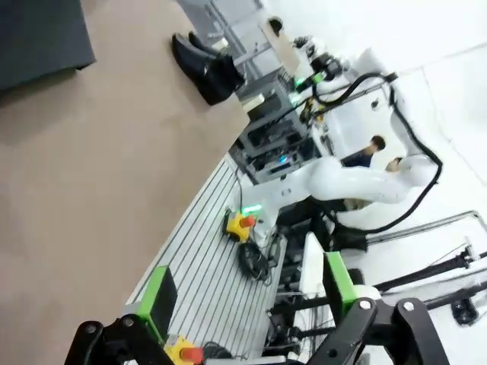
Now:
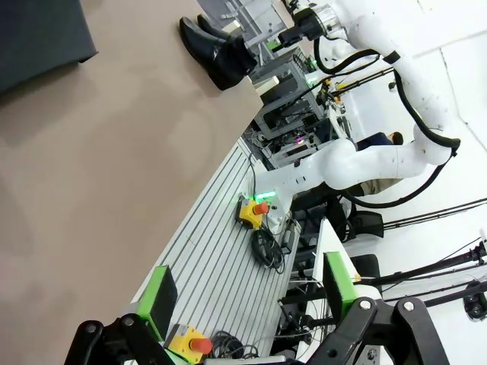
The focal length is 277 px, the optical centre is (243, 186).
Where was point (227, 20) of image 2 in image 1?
[214, 39]
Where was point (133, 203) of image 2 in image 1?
[127, 209]
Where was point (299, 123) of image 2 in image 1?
[282, 142]
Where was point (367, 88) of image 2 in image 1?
[350, 107]
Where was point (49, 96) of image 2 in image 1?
[48, 100]
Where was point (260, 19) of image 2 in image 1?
[246, 38]
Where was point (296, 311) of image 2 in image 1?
[283, 323]
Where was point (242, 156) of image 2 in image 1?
[228, 171]
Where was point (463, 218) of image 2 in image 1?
[447, 230]
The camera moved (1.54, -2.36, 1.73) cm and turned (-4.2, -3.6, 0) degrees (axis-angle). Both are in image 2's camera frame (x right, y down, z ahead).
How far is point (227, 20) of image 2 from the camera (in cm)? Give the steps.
In image 1: (214, 39)
Lens distortion: too large to triangulate
Depth ≈ 337.2 cm
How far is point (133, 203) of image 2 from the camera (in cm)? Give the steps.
In image 1: (127, 209)
Lens distortion: too large to triangulate
Depth ≈ 47.0 cm
